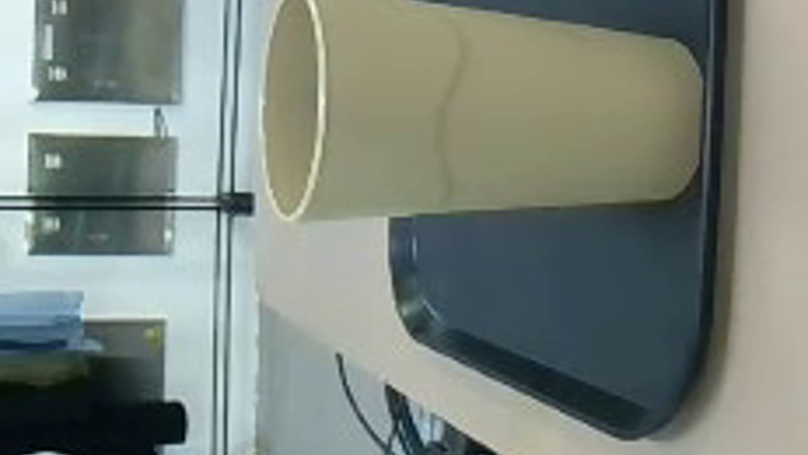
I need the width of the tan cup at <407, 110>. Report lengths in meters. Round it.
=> Looks like 0.07 m.
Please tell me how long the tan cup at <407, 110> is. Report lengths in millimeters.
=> I'd say 169 mm.
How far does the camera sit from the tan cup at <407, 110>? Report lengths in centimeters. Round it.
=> 43 cm, roughly.
